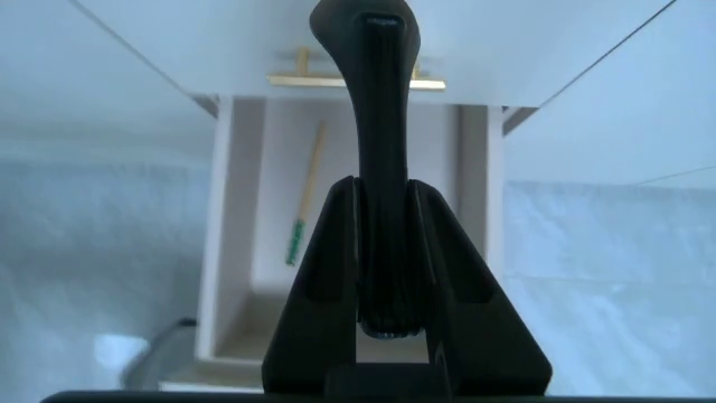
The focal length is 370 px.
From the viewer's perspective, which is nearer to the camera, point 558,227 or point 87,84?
point 87,84

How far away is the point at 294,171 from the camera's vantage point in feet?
2.023

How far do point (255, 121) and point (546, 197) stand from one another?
80.2 centimetres

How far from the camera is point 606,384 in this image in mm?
888

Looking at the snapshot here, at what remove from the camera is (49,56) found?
382 mm

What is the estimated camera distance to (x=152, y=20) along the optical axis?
0.315 meters

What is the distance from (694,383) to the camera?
0.886 m

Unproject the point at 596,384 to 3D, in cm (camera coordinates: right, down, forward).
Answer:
(59.0, 45.4, 89.0)

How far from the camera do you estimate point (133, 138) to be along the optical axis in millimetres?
721

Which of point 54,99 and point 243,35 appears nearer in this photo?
point 243,35

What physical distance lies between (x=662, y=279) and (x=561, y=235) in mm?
273

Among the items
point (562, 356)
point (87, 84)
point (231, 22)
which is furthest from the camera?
point (562, 356)

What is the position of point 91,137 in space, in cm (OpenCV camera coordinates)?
(-53.7, -12.7, 73.5)

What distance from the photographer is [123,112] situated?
559 mm

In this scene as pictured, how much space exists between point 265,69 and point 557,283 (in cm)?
91.1

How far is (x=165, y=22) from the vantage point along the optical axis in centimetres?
31.7

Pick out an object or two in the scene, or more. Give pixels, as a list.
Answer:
- black handle (378, 133)
- utensil (375, 101)

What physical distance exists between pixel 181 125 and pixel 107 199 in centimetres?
60.4
